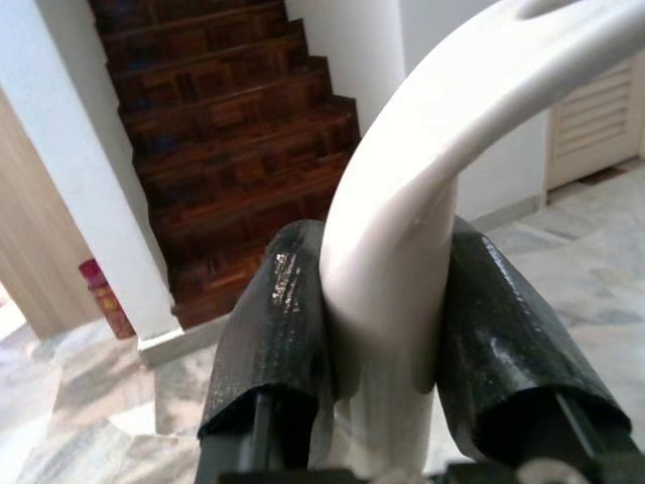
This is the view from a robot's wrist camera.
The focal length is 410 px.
camera-to-point at (54, 96) distance (cm): 94.7
the point at (388, 437) z-depth (cm): 8.1
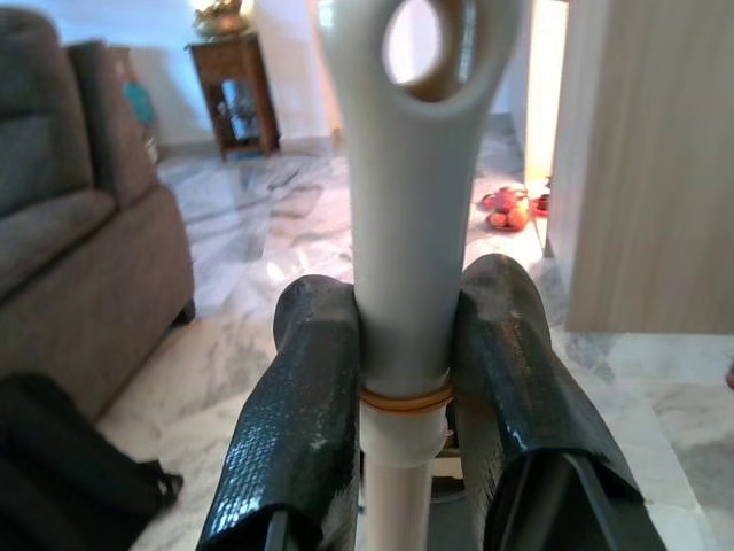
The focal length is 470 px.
camera-to-white broom handle at (411, 230) distance (cm): 7.5
the point at (49, 429) z-depth (cm): 84.5
